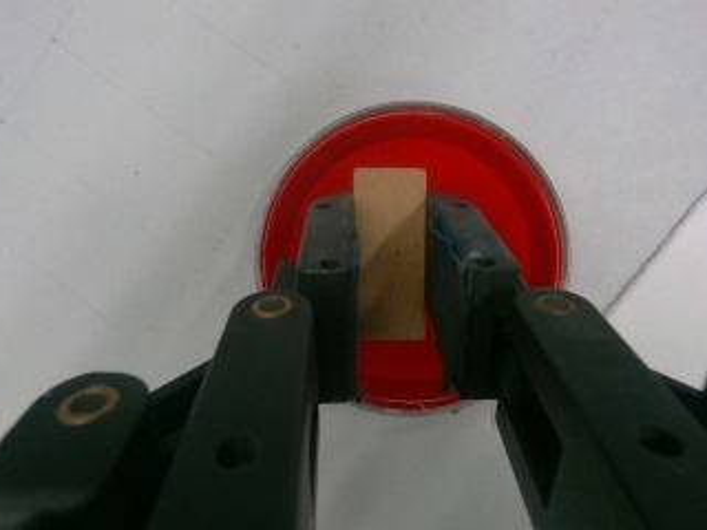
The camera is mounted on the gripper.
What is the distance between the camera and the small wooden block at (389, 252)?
Roughly 10.1 centimetres.
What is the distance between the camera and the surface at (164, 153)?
Roughly 14.3 centimetres.
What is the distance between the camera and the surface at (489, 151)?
Roughly 11.8 centimetres.
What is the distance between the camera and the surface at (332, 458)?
Roughly 13.8 centimetres.
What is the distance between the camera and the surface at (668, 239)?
Roughly 12.6 centimetres.
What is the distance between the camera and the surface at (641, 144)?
Roughly 12.6 centimetres.
